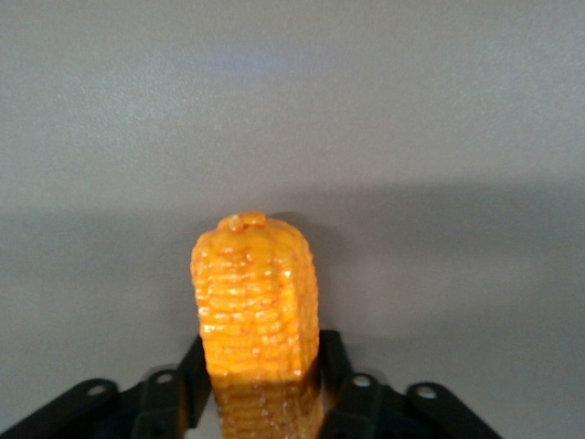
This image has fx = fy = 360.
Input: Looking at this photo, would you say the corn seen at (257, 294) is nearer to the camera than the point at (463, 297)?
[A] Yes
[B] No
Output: A
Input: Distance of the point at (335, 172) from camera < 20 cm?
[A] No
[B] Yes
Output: B
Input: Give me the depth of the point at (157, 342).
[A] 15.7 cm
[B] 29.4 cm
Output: A
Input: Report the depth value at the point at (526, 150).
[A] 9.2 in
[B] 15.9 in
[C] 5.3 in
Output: C
